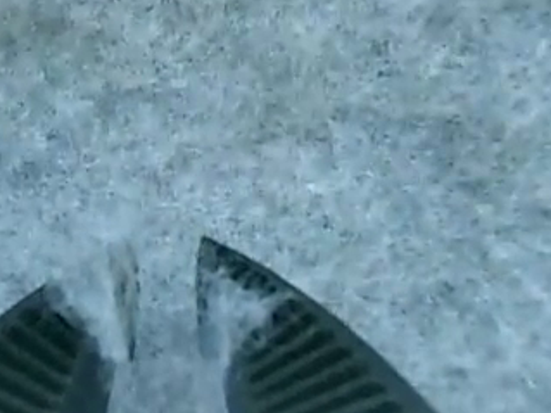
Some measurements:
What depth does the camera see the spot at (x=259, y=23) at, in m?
0.135 metres, roughly.

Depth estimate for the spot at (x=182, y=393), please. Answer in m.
That's 0.134 metres.

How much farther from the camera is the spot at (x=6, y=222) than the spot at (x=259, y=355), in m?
It's 0.032 metres deeper.

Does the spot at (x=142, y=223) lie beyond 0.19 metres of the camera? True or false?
false

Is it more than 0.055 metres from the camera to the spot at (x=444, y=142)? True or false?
true

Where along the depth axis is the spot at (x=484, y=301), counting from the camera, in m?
The depth is 0.134 metres.

